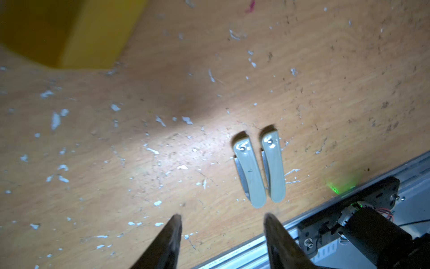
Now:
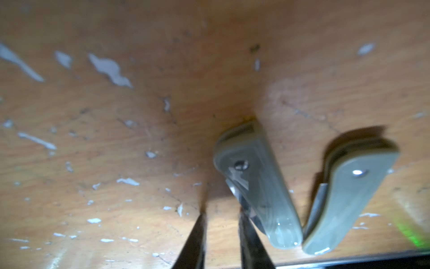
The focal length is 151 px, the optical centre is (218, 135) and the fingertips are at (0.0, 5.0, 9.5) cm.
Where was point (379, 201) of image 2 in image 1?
[293, 160]
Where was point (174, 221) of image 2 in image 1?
[200, 193]
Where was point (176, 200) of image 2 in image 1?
[203, 176]
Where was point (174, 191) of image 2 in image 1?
[202, 170]
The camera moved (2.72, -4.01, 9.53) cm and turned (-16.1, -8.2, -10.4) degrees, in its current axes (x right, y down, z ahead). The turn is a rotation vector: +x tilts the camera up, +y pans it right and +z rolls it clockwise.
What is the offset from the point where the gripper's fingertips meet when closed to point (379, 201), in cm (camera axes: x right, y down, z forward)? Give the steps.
Match in image 1: (293, 160)
Lens distortion: small
Without the rotation = (293, 160) rotated by (16.1, 8.2, 10.4) degrees = (318, 134)
Parallax in y = 134 − 201 = -67 px
Pixels from centre = 134 − 135 = -1 px
Depth = (focal length × move down − pixels from centre × move ahead) / parallax = (151 × (-4.01) − (-1) × 9.53) / (-67) = (-605.51 − (-9.53)) / (-67) = -595.98 / (-67) = 8.9 cm
Right of the camera ≈ 9.5 cm
Down from the camera ≈ 3.7 cm
Offset = (right, down, depth) − fingertips = (9.5, 3.7, 8.9) − (0.0, 5.0, 9.5) = (9.5, -1.3, -0.6) cm
Between the fingers? no
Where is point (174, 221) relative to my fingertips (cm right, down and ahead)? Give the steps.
Match in image 1: (200, 193)
Lens distortion: small
Without the rotation = (200, 193) rotated by (16.1, 8.2, 10.4) degrees = (216, 146)
Parallax in y = 146 − 221 = -75 px
Pixels from centre = 146 − 135 = 11 px
Depth = (focal length × move down − pixels from centre × move ahead) / parallax = (151 × (-4.01) − 11 × 9.53) / (-75) = (-605.51 − 104.83) / (-75) = -710.34 / (-75) = 9.5 cm
Right of the camera ≈ -2.8 cm
Down from the camera ≈ 5.1 cm
Offset = (right, down, depth) − fingertips = (-2.8, 5.1, 9.5) − (0.0, 5.0, 9.5) = (-2.8, 0.1, 0.0) cm
Between the fingers? maybe
